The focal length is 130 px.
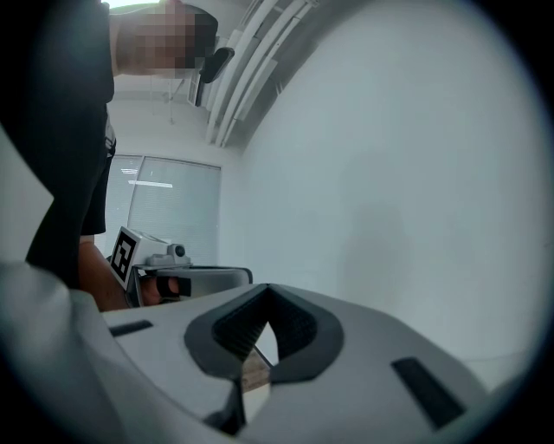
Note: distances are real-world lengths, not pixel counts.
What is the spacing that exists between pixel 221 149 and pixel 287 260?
189.9 cm

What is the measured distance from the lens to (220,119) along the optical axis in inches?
57.99

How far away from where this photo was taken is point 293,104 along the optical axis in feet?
2.81

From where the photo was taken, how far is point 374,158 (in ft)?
1.35

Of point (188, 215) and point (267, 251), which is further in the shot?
point (188, 215)

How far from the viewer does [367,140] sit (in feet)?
1.41

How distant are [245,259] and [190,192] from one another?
43.28 inches

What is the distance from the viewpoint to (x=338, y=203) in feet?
1.82

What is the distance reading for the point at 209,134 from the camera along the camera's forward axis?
153.6cm

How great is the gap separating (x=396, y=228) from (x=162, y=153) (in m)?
2.33

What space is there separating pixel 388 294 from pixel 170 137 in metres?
2.60

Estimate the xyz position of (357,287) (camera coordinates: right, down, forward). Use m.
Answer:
(0.320, 0.264, 0.442)

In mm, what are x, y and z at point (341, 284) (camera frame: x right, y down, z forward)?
(281, 273, 504)

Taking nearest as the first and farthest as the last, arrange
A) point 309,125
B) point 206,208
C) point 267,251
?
point 309,125 < point 267,251 < point 206,208

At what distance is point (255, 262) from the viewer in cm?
125.0

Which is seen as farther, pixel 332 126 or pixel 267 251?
pixel 267 251

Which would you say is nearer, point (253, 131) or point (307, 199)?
point (307, 199)

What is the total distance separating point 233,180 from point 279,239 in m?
1.30

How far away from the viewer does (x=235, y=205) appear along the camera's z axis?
5.711 feet

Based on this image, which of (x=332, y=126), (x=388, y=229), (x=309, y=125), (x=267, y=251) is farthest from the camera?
(x=267, y=251)

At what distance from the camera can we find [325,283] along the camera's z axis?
1.874ft

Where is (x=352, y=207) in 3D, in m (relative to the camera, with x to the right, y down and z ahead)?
(0.313, -0.056, 0.494)

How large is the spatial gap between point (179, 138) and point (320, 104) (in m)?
1.92
